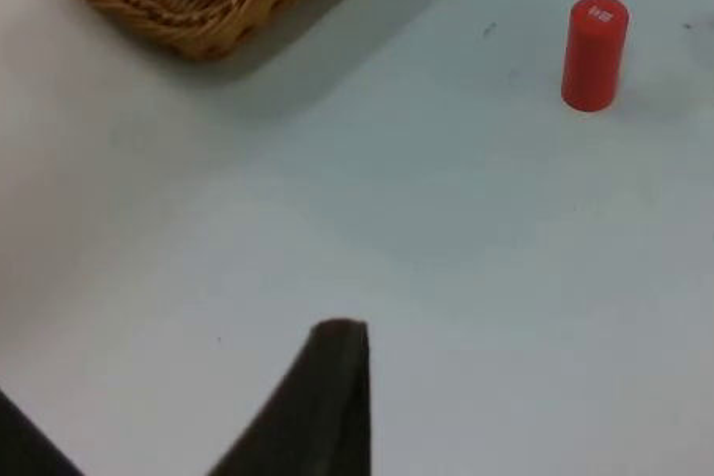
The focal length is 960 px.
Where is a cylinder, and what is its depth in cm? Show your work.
Location: (595, 52)
Edges: (565, 48), (621, 58)
Apparent size = √((621 − 565)² + (58 − 48)²) = 57 px
Physical size ≈ 2.8 cm
Depth = focal length × physical size ÷ apparent size = 960 × 2.8 ÷ 57 = 47.2 cm
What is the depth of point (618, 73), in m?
0.50
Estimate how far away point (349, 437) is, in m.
0.09
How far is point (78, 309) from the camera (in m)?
0.45
